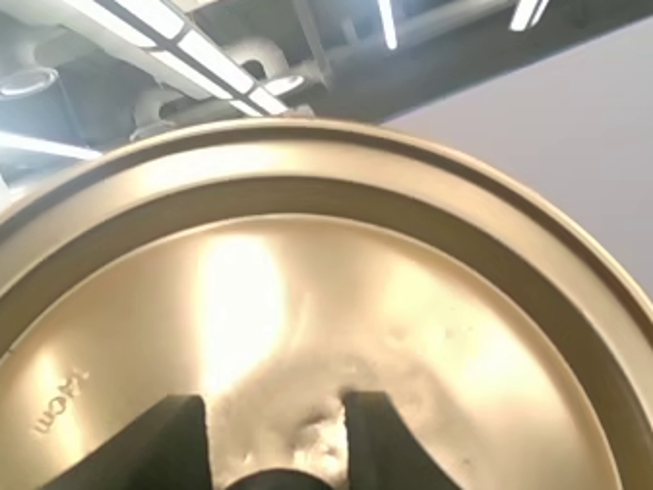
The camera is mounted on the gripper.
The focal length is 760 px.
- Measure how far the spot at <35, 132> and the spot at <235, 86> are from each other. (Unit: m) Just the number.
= 1.24
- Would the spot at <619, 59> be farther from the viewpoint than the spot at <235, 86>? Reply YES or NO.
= NO.
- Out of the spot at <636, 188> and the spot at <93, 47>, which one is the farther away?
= spot at <93, 47>
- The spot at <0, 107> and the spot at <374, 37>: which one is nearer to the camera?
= spot at <0, 107>
